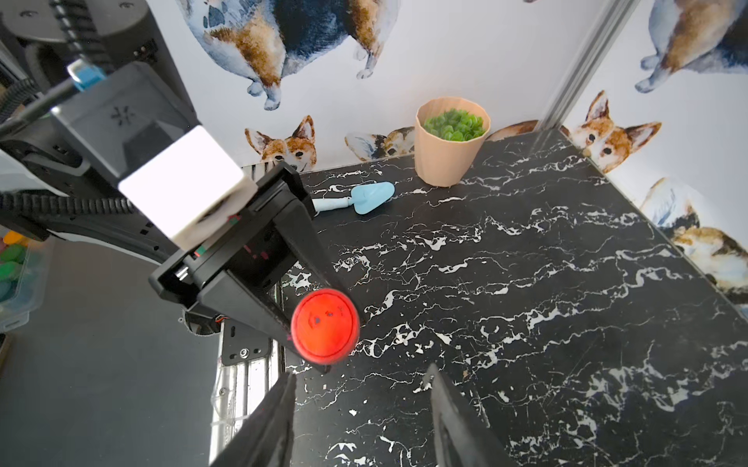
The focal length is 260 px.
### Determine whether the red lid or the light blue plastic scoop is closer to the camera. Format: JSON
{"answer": "red lid"}

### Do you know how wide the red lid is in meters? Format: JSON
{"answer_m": 0.033}

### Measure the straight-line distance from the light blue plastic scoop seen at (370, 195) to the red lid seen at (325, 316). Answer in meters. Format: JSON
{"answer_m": 0.423}

